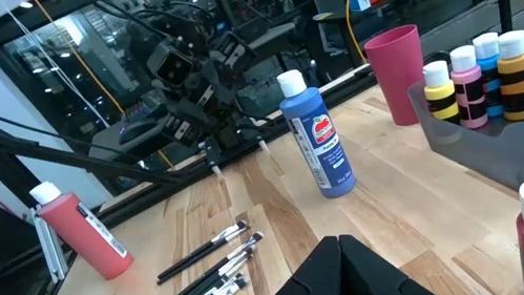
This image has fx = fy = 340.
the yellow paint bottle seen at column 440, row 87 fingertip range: 35 cm
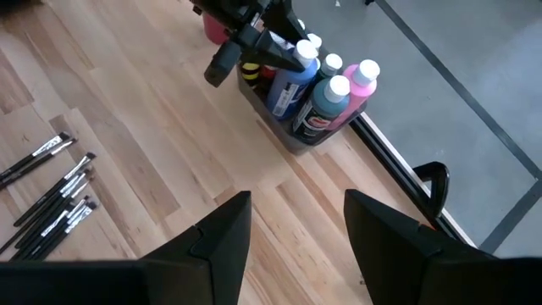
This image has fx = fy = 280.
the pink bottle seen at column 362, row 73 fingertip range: 28 cm
